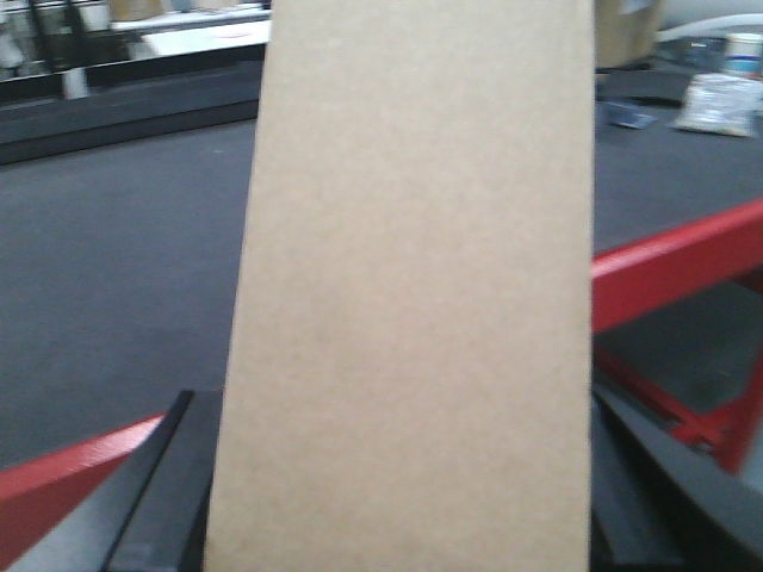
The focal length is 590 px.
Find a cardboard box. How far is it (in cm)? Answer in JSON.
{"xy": [411, 286], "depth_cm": 7.7}
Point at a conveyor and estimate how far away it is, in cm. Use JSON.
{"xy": [119, 237], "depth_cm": 80.0}
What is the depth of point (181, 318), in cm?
62.8
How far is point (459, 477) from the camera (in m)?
0.07
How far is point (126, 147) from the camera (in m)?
1.12
